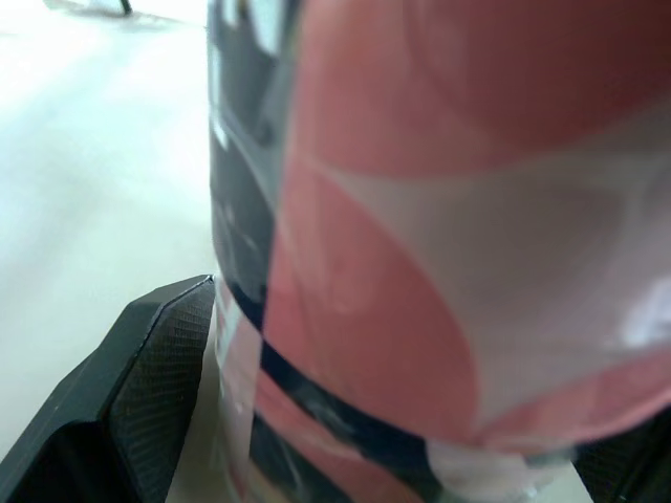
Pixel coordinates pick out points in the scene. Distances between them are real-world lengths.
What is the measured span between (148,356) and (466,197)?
0.176 feet

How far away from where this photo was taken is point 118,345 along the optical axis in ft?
0.21

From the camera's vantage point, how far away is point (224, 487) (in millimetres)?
74

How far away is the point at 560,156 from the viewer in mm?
45

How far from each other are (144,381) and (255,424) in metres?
0.02

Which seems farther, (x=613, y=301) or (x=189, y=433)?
(x=189, y=433)

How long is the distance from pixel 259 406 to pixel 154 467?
0.068 ft

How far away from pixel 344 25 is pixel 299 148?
0.01m

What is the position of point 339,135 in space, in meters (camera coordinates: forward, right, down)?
(0.049, 0.000, -0.014)

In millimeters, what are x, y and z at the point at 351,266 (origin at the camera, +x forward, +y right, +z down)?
(52, 2, 2)

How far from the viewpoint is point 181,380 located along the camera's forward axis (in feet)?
0.25

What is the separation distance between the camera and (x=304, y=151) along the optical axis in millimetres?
51

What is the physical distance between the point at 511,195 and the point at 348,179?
19mm

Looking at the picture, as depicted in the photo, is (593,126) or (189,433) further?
(189,433)

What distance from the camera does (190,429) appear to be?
3.23 inches

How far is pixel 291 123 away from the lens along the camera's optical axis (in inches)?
2.01

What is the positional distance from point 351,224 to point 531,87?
0.03 metres

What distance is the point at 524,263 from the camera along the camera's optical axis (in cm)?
5.0

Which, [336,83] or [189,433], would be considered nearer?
[336,83]

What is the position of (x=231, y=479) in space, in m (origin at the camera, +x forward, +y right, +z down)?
(0.074, -0.019, 0.042)

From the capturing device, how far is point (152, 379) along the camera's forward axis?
66mm
